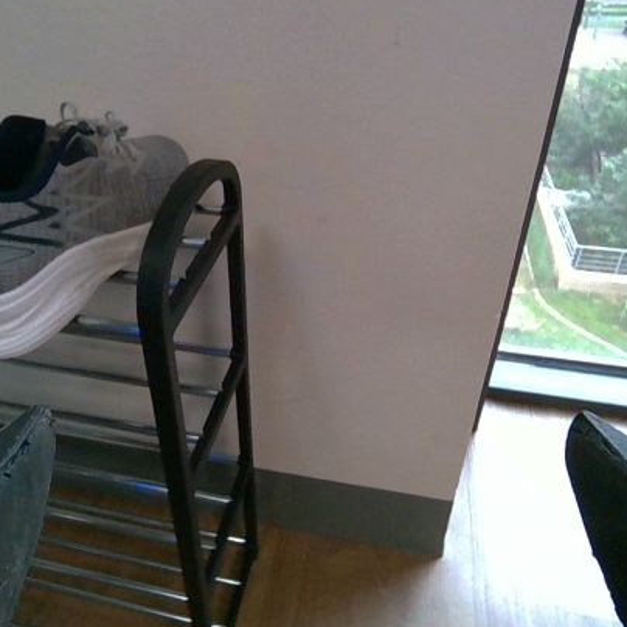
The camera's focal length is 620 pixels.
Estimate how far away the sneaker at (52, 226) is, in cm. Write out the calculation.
Physical size ~ 12.4 cm
Edge pixels: (30, 118), (71, 317)
Size in the image = sqrt((71 - 30)**2 + (317 - 118)**2) = 203 px
Distance from the camera = focal length * physical size / size in the image = 620 * 12.4 / 203 = 37.9 cm
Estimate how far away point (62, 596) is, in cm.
77.5
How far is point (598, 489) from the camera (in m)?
0.090
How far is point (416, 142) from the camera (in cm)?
52.2
